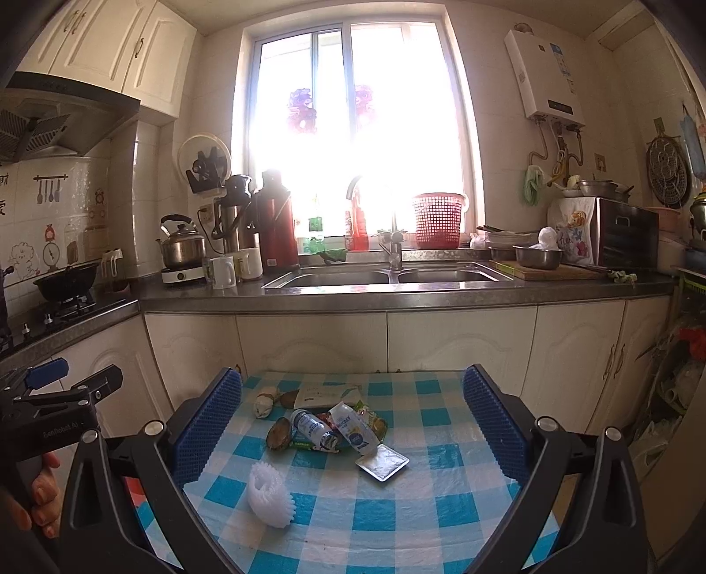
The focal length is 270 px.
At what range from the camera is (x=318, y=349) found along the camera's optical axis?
2.236 ft

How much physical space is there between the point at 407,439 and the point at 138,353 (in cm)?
88.8

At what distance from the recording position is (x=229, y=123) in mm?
1042

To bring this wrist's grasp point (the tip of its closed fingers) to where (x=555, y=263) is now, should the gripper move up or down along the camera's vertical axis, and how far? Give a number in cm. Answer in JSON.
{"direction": "up", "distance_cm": 12.5}

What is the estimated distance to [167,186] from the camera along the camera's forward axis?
1.022 m

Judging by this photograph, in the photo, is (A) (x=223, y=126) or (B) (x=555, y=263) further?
(A) (x=223, y=126)

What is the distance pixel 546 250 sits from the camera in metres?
0.659

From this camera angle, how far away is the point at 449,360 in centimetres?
65.1

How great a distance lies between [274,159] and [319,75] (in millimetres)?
539

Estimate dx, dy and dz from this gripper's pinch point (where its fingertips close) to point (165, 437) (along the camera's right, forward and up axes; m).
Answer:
(-0.059, -0.070, -0.008)

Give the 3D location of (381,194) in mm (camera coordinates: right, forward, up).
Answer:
(121, 1158, 439)

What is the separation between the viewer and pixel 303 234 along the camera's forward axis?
1.185 m

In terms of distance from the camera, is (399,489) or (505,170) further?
(505,170)

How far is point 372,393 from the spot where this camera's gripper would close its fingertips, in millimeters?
498

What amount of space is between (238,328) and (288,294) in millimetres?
194

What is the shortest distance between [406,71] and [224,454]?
1.653m

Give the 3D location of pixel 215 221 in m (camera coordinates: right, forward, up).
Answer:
(-0.562, 0.973, 0.289)

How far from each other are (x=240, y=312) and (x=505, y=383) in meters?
0.758

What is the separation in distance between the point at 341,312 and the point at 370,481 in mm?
396

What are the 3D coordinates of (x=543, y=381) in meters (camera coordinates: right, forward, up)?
(0.560, 0.635, -0.263)

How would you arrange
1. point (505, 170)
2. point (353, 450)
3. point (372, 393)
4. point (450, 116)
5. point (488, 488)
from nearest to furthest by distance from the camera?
1. point (488, 488)
2. point (353, 450)
3. point (372, 393)
4. point (505, 170)
5. point (450, 116)

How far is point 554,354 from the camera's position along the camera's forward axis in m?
0.613

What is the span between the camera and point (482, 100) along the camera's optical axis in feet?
2.968

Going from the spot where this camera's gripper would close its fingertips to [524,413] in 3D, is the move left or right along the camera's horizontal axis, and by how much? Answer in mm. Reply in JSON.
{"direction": "right", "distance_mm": 56}

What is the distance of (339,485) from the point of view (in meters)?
0.328

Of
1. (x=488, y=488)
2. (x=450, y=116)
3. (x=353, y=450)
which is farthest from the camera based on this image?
(x=450, y=116)

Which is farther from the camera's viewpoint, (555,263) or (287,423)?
(555,263)
